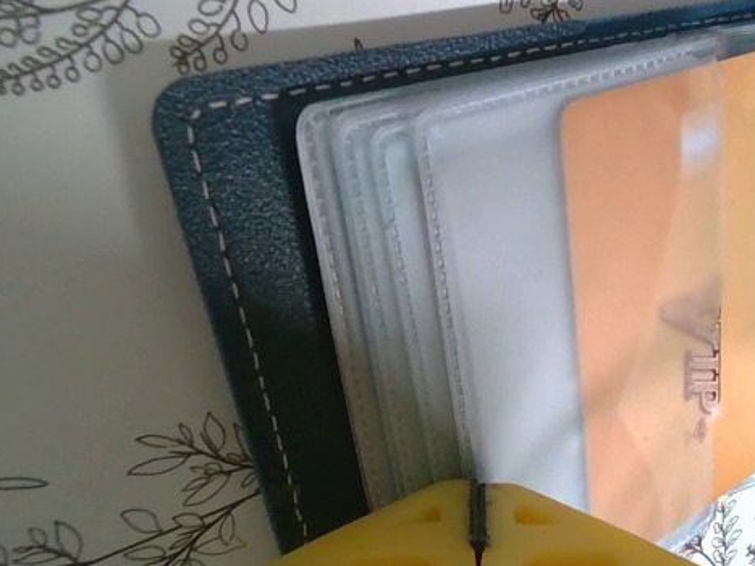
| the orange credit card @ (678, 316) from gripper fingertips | 4.6 centimeters |
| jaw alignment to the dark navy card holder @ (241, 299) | left 2.7 centimeters, up 3.9 centimeters |
